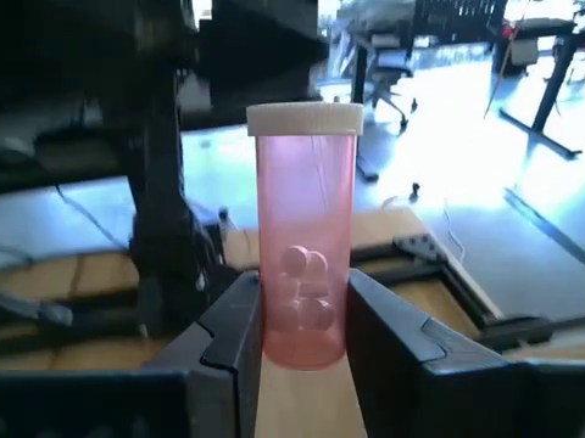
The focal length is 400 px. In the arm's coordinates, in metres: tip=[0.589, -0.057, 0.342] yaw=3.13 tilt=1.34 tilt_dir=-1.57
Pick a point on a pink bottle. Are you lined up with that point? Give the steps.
Pink bottle: at (304, 286)
Spot straight below the gripper: (304, 285)
Offset right in the image ≈ -0.002 m
Offset up in the image ≈ -0.013 m
Image right, in the arm's axes = (cos(yaw), sin(yaw)) = (cos(3.13), sin(3.13)) = (-1.000, 0.012)
Image up, in the arm's axes = (-sin(yaw), cos(yaw)) = (-0.012, -1.000)
Move = offset right × image right + offset up × image up = -0.002 × (-1.000, 0.012) + (-0.013) × (-0.012, -1.000) = (0.002, 0.013) m
Goal = tip + move = (0.589, -0.057) + (0.002, 0.013) = (0.591, -0.044) m
Length of the move = √(0.002² + 0.013²) = 0.013 m
Lined up (within 0.02 m)? 0.013 < 0.02, so yes
